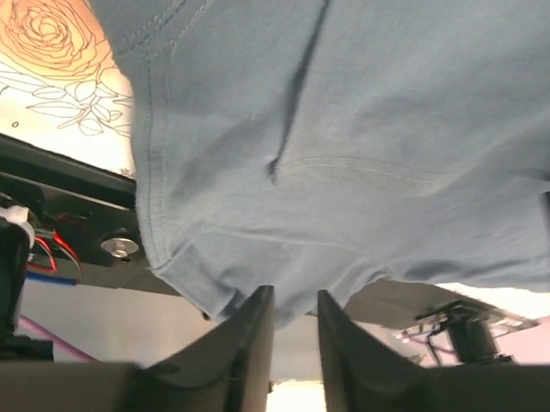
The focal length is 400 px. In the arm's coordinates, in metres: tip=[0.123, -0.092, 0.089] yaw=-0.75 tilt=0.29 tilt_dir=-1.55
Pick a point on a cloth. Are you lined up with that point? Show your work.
Cloth: pixel (336, 146)
Going straight down, the gripper lands at: (260, 143)
Error right in the image ~ 0.036 m
Error up in the image ~ -0.008 m
Image right, in the arm's axes = (cos(yaw), sin(yaw)) = (cos(-0.75), sin(-0.75)) = (0.732, -0.682)
Image up, in the arm's axes = (-sin(yaw), cos(yaw)) = (0.682, 0.732)
Move = error right * image right + error up * image up = 0.036 * (0.732, -0.682) + (-0.008) * (0.682, 0.732) = (0.021, -0.030) m
Target = tip + move = (0.123, -0.092) + (0.021, -0.030) = (0.144, -0.122) m
Length of the move = sqrt(0.021**2 + (-0.030)**2) = 0.037 m
Lined up (within 0.02 m)? 0.037 >= 0.02, so no
